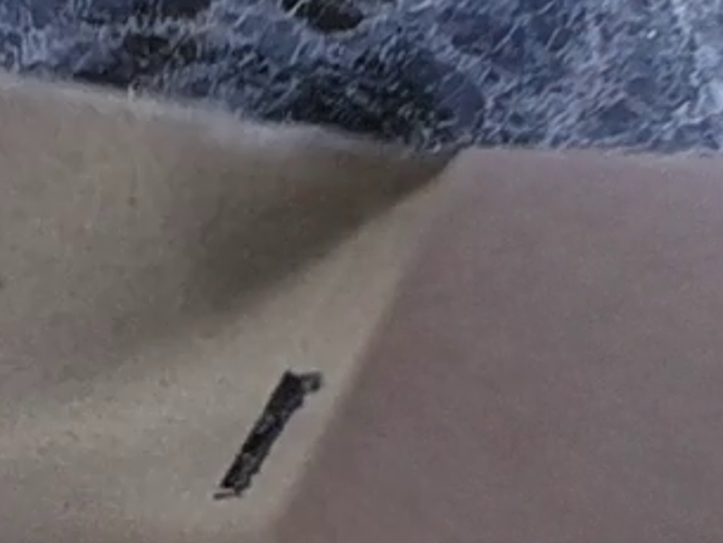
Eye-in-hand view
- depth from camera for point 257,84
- approx. 179 mm
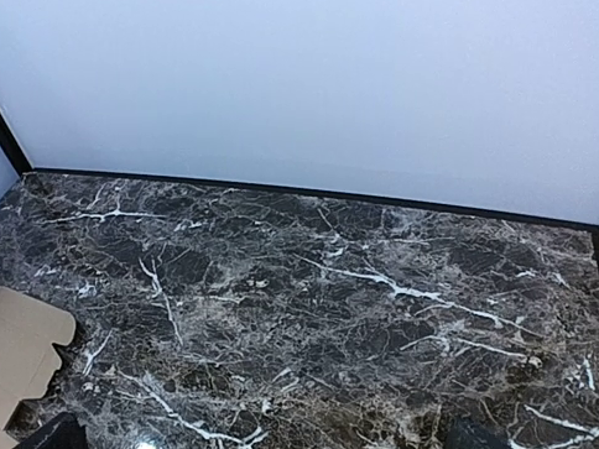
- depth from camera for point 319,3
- approx. 457 mm
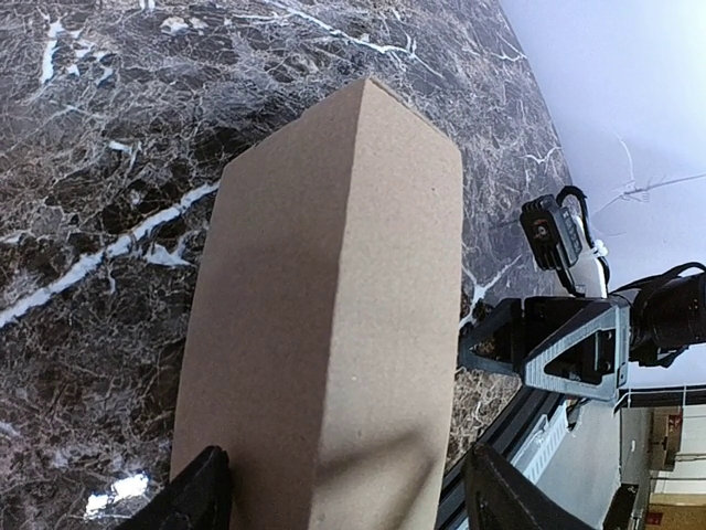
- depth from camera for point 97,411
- approx. 124 mm
